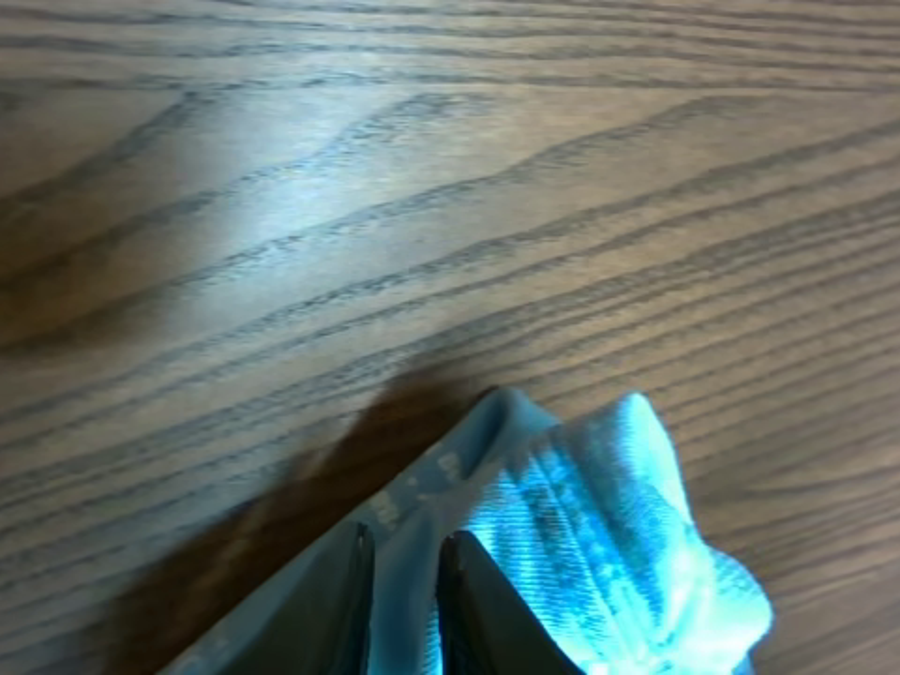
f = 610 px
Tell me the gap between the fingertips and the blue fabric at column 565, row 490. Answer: Approx. 0.028m.
